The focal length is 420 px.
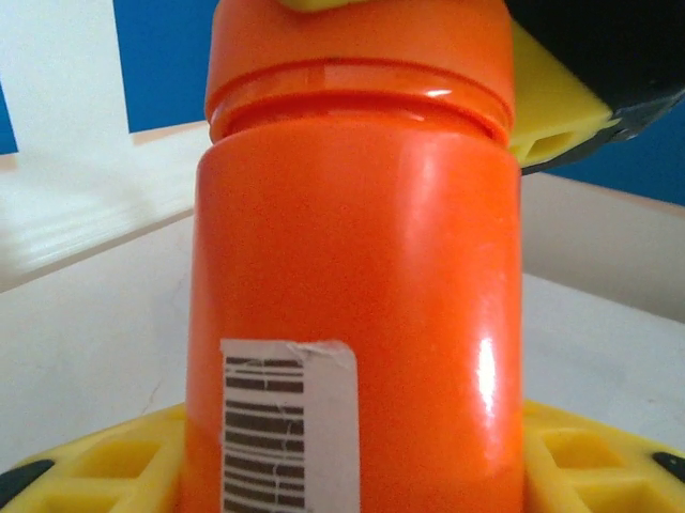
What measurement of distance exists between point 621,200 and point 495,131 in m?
0.590

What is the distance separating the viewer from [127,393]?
1.075ft

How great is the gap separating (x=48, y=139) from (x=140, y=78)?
131 millimetres

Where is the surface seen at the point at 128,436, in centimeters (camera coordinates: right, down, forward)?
(-3.5, 3.0, 6.9)

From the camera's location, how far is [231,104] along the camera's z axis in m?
0.061

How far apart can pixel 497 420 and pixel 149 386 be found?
34.3cm

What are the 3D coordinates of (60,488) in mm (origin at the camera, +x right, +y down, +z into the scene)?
(-37, 31, 55)

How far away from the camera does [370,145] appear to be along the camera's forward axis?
50 mm

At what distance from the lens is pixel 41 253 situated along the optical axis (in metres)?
0.458

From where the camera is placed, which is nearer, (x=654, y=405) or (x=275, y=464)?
(x=275, y=464)

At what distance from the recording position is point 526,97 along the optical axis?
90 mm

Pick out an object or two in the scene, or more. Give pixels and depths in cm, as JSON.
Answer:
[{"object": "cap", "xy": [359, 53], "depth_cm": 5.3}, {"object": "barcode label", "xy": [286, 428], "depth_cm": 5.1}]

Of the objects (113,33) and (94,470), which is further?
(113,33)

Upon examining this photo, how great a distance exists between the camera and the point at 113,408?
313mm

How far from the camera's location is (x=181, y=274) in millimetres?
482

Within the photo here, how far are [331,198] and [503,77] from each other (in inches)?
1.37

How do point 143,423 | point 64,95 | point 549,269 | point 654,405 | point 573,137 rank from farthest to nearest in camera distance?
point 549,269 → point 64,95 → point 654,405 → point 573,137 → point 143,423

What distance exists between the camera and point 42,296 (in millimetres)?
416
